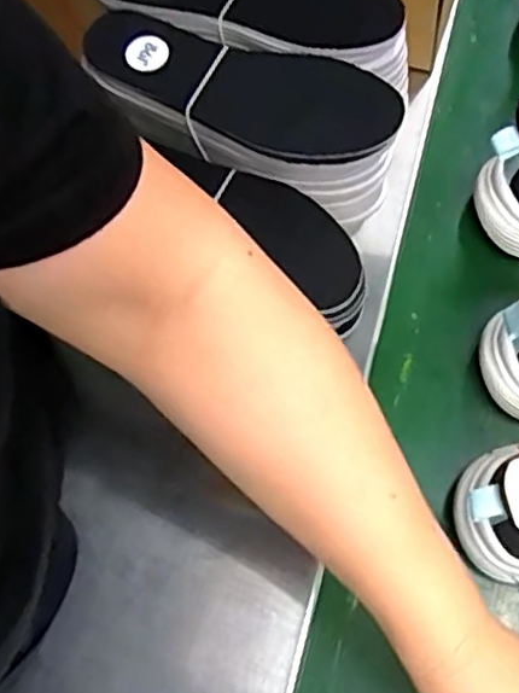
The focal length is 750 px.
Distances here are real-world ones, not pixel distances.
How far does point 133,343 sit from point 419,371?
270mm

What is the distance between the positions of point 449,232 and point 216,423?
31.7 centimetres

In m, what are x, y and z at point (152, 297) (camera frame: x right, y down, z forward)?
(-0.038, -0.018, 0.282)

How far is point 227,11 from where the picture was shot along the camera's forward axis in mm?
492

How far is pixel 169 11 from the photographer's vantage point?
499mm

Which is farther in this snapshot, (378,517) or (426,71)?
(426,71)

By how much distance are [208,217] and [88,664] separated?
0.287 metres

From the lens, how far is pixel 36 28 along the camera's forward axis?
0.226 meters

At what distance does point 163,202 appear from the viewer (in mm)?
279

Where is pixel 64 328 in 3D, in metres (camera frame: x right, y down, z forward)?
(-0.072, -0.007, 0.291)

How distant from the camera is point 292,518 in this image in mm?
300

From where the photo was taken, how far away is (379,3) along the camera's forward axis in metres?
0.477

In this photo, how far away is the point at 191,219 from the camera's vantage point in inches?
11.11

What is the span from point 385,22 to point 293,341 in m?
0.276

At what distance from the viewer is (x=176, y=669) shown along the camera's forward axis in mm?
430

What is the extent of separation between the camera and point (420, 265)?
53.8cm

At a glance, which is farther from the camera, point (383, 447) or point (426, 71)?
point (426, 71)

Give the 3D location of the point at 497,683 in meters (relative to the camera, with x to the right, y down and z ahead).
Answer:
(0.093, 0.131, 0.279)

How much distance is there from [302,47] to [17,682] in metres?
0.416

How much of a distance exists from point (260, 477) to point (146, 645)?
19.4 cm
